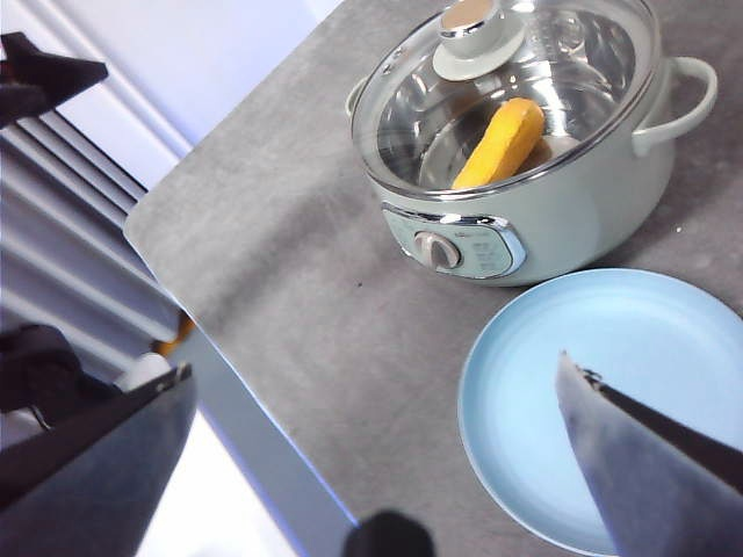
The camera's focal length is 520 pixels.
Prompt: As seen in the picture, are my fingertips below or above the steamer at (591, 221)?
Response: below

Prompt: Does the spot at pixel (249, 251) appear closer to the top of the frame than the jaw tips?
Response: yes

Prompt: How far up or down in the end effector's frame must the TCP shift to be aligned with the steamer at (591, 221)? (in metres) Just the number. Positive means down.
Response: +0.027

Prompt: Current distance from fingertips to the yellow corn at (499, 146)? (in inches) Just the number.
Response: 13.9

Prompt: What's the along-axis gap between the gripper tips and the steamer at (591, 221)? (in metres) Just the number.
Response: 0.252

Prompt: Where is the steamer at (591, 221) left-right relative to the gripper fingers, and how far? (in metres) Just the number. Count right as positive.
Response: +0.153

